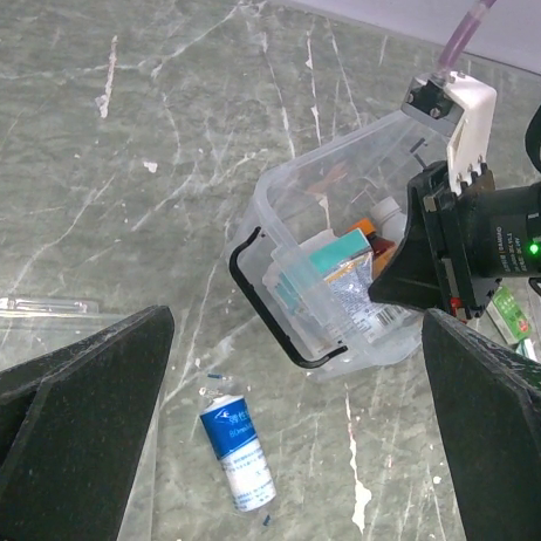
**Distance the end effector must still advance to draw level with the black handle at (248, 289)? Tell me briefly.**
12 centimeters in the pointing direction.

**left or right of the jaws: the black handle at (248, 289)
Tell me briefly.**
Left, no doubt.

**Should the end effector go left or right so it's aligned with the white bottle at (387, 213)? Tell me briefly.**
The answer is right.

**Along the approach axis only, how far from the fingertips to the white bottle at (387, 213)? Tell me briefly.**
Around 26 centimeters to go.

